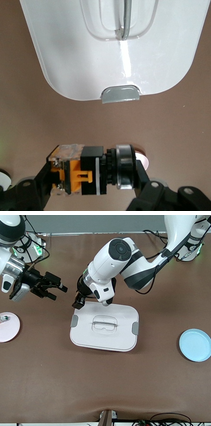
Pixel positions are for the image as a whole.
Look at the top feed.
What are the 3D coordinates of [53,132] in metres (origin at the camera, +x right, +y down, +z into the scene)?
(-0.163, 0.083, 0.531)

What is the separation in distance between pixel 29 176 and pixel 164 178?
0.579 meters

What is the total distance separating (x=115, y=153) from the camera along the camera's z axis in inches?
5.34

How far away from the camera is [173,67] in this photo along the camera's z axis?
267 millimetres

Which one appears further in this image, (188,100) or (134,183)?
(188,100)

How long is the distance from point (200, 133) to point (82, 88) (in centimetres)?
51.7

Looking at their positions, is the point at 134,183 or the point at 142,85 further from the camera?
the point at 142,85

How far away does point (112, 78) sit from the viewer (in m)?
0.268

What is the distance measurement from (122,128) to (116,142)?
0.068m

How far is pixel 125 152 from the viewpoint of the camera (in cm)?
13.3

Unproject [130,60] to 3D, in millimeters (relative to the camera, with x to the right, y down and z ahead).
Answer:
(37, -66, 254)

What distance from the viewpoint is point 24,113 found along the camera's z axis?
0.479 m

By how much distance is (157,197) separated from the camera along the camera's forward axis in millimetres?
97

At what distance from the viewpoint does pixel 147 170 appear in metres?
0.715

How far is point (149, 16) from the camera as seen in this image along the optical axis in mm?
221

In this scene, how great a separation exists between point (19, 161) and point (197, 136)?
644mm

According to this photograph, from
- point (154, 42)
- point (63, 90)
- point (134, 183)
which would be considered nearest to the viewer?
point (134, 183)
